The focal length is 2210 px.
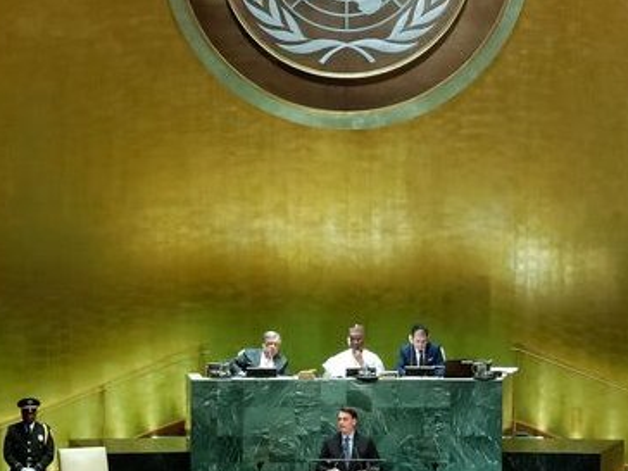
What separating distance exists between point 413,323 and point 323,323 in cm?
86

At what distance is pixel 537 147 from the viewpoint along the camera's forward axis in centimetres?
2106

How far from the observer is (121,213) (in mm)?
21080

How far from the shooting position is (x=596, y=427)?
68.2 ft

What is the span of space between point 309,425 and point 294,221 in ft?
10.7

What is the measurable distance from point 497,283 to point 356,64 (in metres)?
2.50

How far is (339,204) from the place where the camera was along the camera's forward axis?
21.2 metres

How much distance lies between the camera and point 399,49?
21.2m

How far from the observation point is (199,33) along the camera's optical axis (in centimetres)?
2104

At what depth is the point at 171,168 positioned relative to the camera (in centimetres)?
2110

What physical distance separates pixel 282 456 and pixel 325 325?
116 inches

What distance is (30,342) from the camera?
20853mm

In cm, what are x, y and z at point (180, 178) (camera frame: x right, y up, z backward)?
(-127, 54, -2113)

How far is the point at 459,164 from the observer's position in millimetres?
21153

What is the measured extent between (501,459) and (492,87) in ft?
13.7

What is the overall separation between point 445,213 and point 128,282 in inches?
122

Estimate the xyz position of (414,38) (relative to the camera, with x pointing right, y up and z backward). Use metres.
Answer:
(0.97, 1.88, -21.20)

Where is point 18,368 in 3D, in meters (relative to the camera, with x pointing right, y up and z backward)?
(-2.78, -1.25, -20.80)
